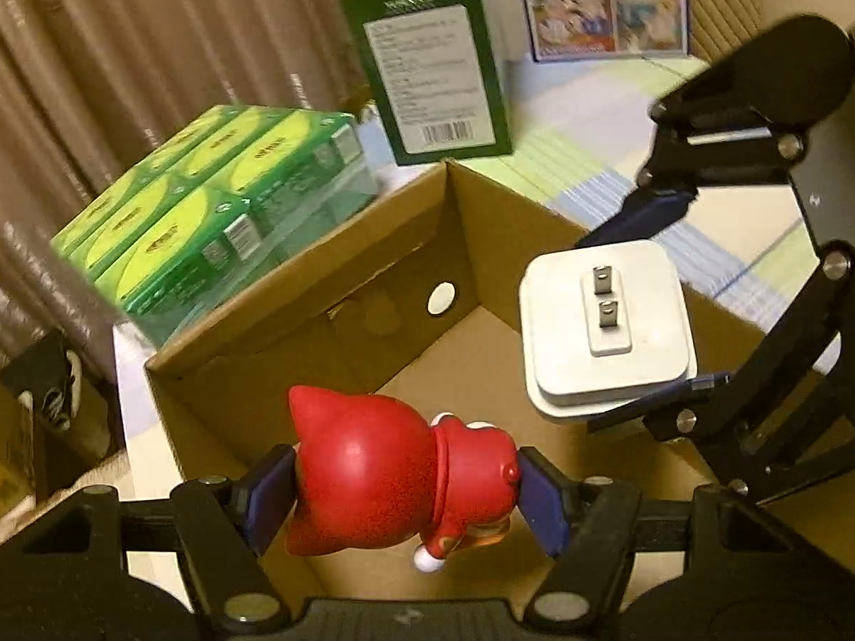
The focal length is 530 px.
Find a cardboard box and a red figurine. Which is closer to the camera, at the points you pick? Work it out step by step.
Cardboard box: at (415, 13), depth ≈ 40.9 cm
Red figurine: at (383, 476), depth ≈ 12.8 cm
Compare the depths: 12.8 < 40.9
Closer: red figurine
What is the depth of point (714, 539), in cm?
7.0
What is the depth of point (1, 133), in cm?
97.9
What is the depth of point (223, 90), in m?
1.232
